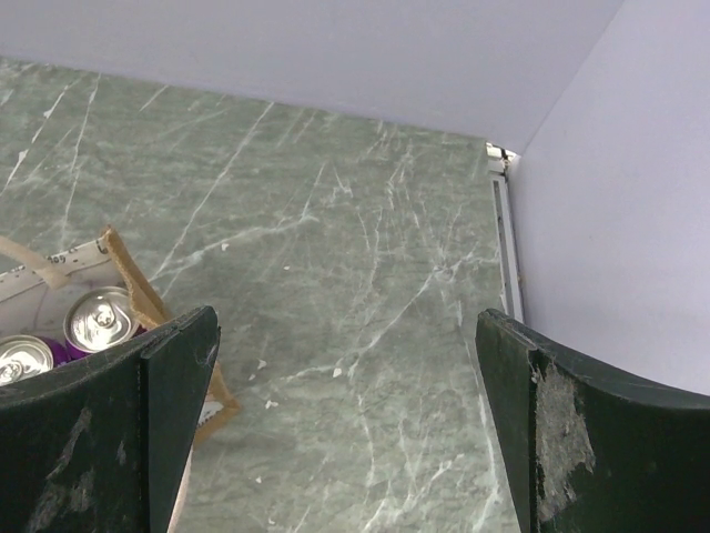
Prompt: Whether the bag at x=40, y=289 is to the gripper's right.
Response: Nope.

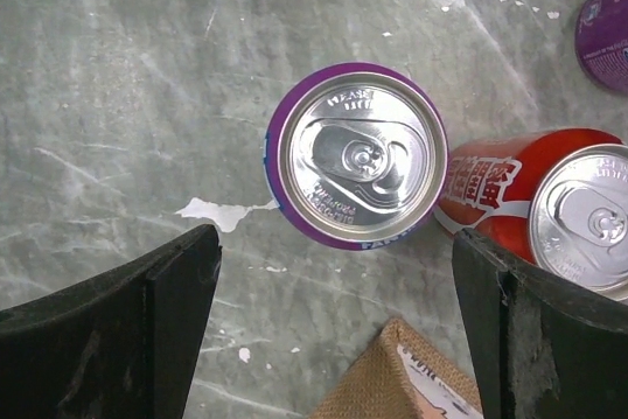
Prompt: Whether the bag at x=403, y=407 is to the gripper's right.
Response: Yep.

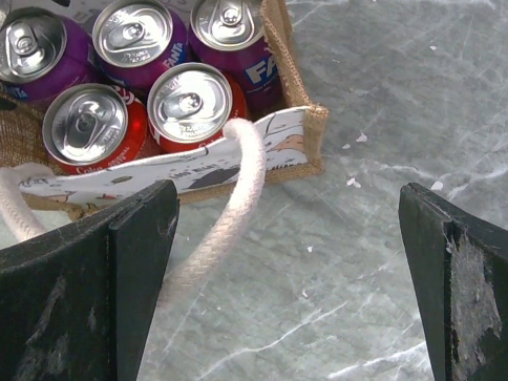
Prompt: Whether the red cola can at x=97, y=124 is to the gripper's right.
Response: Nope.

